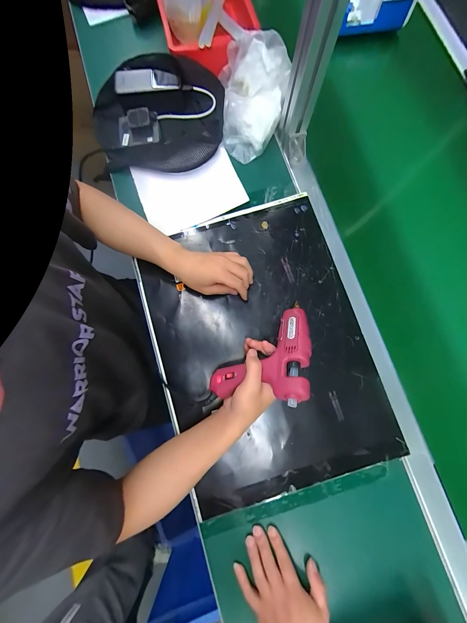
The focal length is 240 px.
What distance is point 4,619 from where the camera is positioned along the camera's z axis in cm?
94.8

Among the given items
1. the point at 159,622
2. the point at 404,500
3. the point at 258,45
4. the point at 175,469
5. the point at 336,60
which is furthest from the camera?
the point at 336,60

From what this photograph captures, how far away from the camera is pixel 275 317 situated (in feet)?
1.44

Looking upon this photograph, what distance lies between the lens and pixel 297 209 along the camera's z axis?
1.537 feet

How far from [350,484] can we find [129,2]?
1.09 metres

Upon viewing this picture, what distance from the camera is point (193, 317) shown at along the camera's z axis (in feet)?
1.42

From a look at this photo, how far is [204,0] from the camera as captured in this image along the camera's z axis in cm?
45.5

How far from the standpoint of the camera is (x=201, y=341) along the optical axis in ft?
1.42

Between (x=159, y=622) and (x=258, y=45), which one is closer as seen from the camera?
(x=258, y=45)

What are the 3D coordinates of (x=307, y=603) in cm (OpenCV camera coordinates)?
(10.5, 41.5, 34.0)

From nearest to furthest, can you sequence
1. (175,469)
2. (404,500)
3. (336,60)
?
(175,469) → (404,500) → (336,60)

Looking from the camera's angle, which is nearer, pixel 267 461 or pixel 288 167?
pixel 267 461

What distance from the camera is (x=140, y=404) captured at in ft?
1.69

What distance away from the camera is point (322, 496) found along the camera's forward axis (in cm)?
39.1

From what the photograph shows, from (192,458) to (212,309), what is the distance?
9.44 inches

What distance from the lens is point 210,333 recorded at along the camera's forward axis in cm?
43.2

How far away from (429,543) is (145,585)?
0.95 metres

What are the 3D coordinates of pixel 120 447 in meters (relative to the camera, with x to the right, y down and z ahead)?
(-0.354, 0.424, 0.747)

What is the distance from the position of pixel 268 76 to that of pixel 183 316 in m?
0.48

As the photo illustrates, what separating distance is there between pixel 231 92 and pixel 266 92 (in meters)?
0.08

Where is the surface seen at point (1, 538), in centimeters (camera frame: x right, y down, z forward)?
(-19.0, 18.6, 19.6)

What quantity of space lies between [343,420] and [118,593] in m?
0.61
